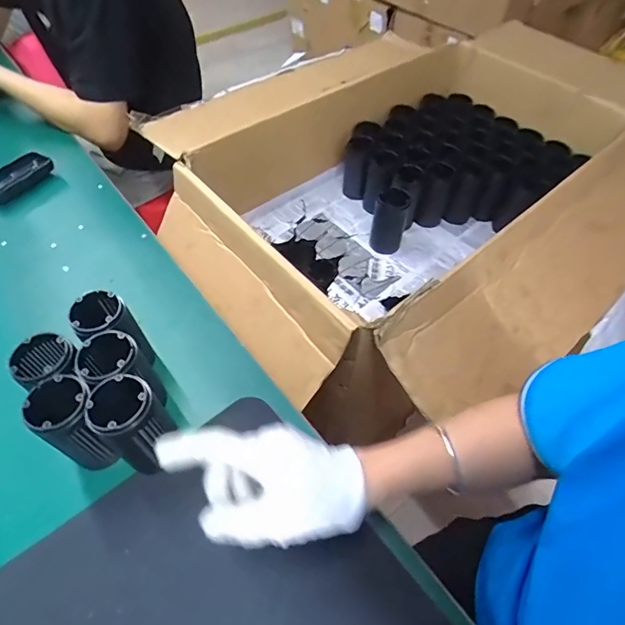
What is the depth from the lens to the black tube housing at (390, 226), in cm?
72.7
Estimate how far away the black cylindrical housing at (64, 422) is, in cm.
40.2
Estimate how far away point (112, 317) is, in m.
0.43
